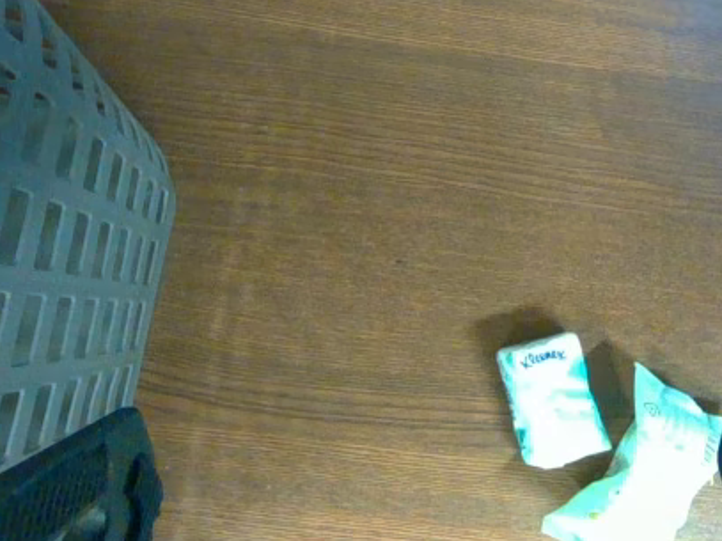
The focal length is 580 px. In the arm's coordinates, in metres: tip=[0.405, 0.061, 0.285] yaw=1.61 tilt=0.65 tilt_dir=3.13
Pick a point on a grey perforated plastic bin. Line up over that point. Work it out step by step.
Grey perforated plastic bin: at (22, 190)
Spot straight below the gripper: (420, 368)
Error right in the picture ≈ -0.151 m
Error up in the picture ≈ 0.070 m
Picture right, in the arm's axes = (cos(yaw), sin(yaw)) = (cos(1.61), sin(1.61)) = (-0.039, 0.999)
Picture up, in the arm's axes = (-sin(yaw), cos(yaw)) = (-0.999, -0.039)
Move = error right × picture right + error up × picture up = -0.151 × (-0.039, 0.999) + 0.070 × (-0.999, -0.039) = (-0.064, -0.154) m
Goal = tip + move = (0.405, 0.061) + (-0.064, -0.154) = (0.341, -0.093) m
Distance to move = √((-0.064)² + (-0.154)²) = 0.167 m
Lined up before moving (within 0.02 m)? 0.167 ≥ 0.02, so no
